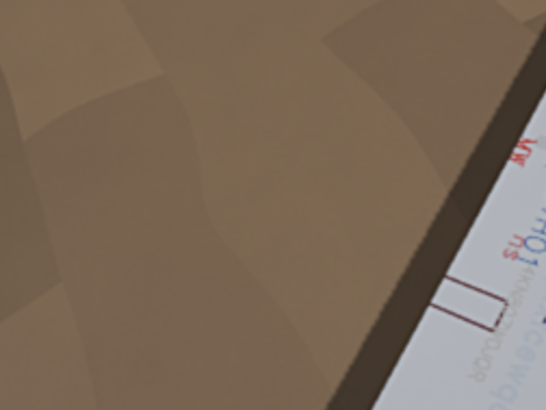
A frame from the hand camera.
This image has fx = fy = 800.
**How far away does point column 356, row 293 sit from the point where this was shot?
1) 3.7 in
2) 2.5 in
3) 5.4 in**
3) 5.4 in

**depth of point column 24, row 92
1) 14.1 in
2) 7.4 in
3) 2.0 in
4) 3.9 in**
2) 7.4 in

**What's the length of the vector from point column 72, row 252 to point column 280, row 202?
1) 1.2 in
2) 1.7 in
3) 2.4 in**
2) 1.7 in

**Camera distance of point column 271, row 129?
1) 6.4 in
2) 12.3 in**
1) 6.4 in

**Is it point column 150, row 1 or point column 280, row 202 that's farther from the camera?
1) point column 280, row 202
2) point column 150, row 1**
2) point column 150, row 1

